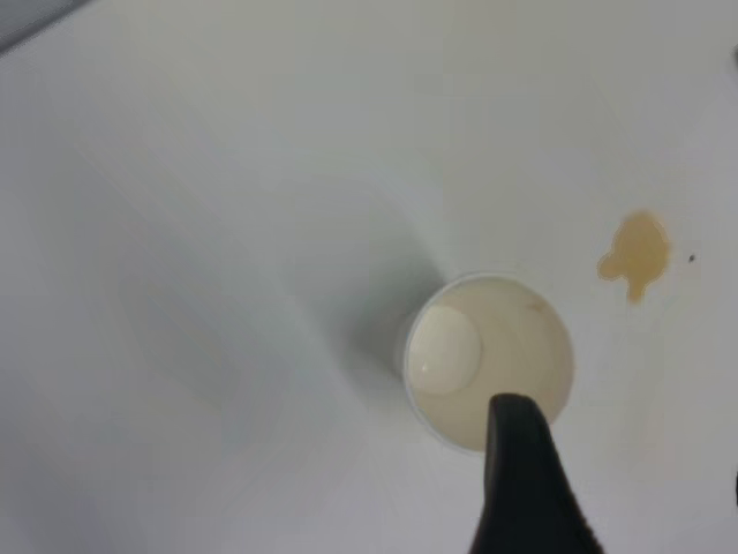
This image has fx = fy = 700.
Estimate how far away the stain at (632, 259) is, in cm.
47.0
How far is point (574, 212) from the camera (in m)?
0.47
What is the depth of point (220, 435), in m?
0.44
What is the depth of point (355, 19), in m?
0.45
